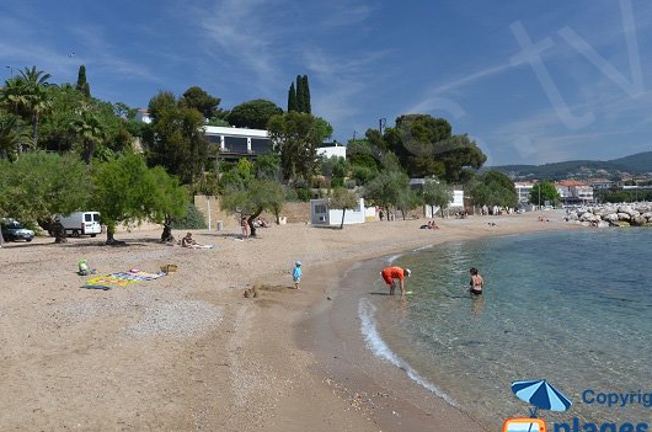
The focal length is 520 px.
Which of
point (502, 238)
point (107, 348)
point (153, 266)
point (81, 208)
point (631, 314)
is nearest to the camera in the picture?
point (107, 348)

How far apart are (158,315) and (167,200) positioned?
52.4 feet

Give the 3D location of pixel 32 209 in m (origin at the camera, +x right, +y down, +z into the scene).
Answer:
(-16.47, -0.34, 29.13)

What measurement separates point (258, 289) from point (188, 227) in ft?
106

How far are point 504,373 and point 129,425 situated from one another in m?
7.95

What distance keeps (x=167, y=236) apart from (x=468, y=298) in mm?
20057

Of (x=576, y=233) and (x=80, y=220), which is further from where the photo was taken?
(x=576, y=233)

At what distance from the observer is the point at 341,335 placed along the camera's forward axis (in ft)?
49.9

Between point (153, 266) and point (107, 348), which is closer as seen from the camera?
point (107, 348)

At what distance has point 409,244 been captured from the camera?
4701 cm

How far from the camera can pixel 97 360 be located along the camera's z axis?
35.4 feet

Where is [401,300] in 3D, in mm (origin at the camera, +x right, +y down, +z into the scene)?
(2946, 3311, 20530)

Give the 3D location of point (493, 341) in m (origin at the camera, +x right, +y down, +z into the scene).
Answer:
(4.59, 3.43, 14.46)

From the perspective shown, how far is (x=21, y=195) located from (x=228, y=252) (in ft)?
38.9

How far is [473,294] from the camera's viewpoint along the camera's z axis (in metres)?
21.5

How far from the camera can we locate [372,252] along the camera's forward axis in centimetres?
3913

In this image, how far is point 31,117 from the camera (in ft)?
162

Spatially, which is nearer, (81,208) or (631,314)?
(631,314)

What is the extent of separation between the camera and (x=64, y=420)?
310 inches

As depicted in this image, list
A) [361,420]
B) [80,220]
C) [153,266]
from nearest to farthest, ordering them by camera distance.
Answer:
[361,420]
[153,266]
[80,220]

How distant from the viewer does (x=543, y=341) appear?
47.6 ft

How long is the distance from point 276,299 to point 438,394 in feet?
33.3

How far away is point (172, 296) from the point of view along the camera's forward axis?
18525mm
